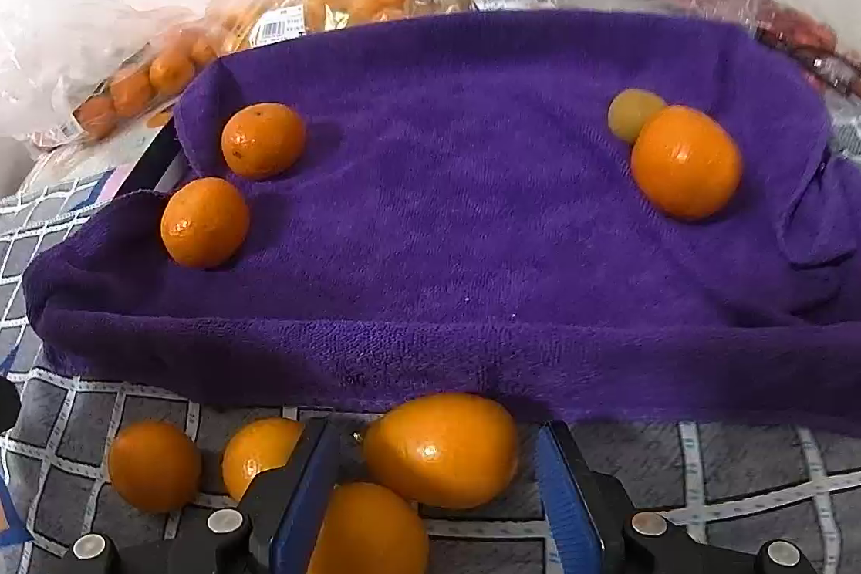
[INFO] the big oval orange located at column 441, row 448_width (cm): 4.1
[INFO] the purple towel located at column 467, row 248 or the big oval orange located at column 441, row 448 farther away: purple towel
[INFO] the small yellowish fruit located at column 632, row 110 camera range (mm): 178
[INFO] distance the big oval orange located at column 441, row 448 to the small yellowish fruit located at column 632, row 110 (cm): 15.8
